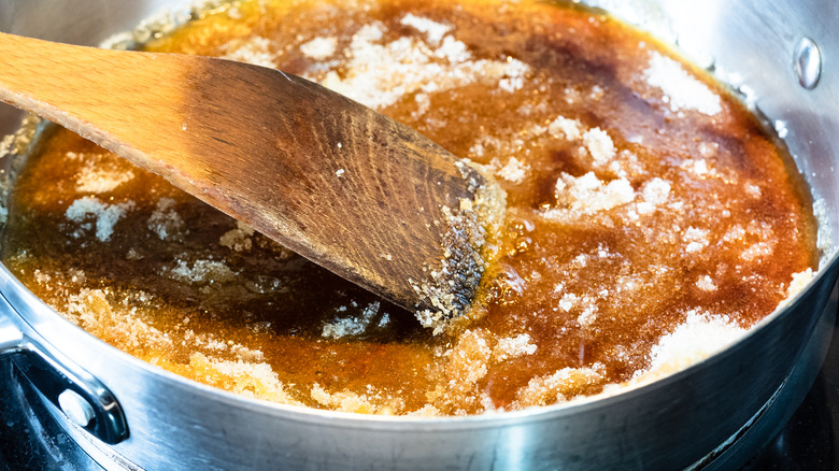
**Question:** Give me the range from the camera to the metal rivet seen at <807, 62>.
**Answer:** The depth is 0.374 metres.

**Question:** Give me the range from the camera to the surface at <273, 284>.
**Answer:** The depth is 0.334 metres.

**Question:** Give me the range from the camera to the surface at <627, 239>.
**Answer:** The depth is 0.346 metres.

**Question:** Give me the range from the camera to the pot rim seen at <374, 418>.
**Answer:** The depth is 0.245 metres.

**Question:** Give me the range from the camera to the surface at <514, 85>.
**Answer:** The depth is 0.401 metres.

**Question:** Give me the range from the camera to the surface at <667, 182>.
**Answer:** The depth is 0.364 metres.

